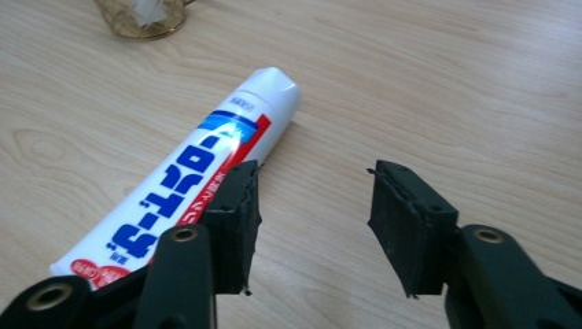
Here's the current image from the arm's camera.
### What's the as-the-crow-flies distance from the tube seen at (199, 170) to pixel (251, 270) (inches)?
2.2 inches

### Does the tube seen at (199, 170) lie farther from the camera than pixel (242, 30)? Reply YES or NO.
NO

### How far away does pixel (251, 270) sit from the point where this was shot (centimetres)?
15.0 centimetres

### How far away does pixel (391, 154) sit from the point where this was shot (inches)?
7.6 inches

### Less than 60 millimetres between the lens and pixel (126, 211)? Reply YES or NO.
NO

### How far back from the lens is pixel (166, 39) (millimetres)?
260 millimetres

